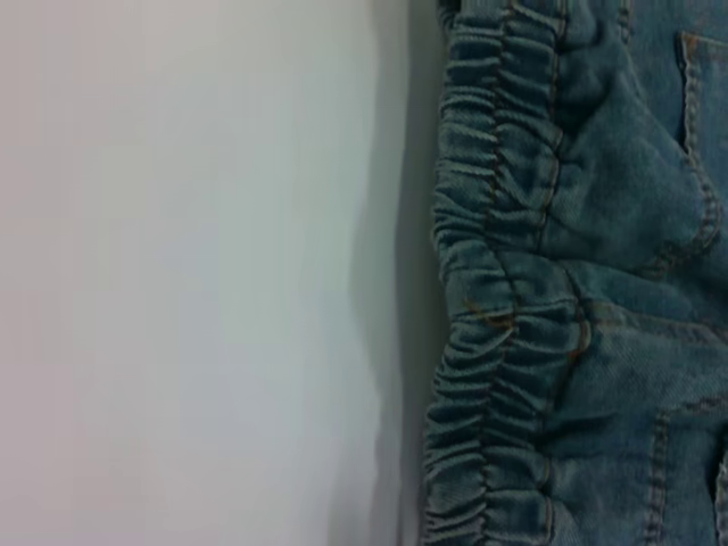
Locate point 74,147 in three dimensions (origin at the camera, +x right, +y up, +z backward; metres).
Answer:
(-0.065, 0.030, -0.161)

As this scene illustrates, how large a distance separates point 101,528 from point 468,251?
0.396ft

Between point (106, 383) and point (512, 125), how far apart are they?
0.458 ft

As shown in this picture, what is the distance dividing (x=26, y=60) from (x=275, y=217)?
6.8cm

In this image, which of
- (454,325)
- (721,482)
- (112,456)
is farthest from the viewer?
(721,482)

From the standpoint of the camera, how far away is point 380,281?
7.92 inches

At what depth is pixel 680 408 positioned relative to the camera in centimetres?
23.7

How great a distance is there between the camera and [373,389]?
0.642 ft

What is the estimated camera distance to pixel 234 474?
0.172 metres

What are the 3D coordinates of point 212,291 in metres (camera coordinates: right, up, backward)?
(-0.036, -0.004, -0.174)

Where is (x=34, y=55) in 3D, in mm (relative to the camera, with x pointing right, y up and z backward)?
(-73, 50, -159)

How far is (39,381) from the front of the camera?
0.499 feet

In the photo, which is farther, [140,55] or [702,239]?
[702,239]

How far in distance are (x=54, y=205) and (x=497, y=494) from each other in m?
0.139

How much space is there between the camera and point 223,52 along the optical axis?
183mm

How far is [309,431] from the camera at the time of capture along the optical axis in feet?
0.604

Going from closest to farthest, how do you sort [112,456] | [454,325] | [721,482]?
[112,456] → [454,325] → [721,482]

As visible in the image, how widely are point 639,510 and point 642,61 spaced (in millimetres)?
167

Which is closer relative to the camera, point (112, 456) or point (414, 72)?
point (112, 456)

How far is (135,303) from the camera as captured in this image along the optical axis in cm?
16.4

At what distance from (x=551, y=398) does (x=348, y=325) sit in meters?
0.066

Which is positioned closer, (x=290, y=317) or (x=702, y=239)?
(x=290, y=317)

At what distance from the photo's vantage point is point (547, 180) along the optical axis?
0.722ft
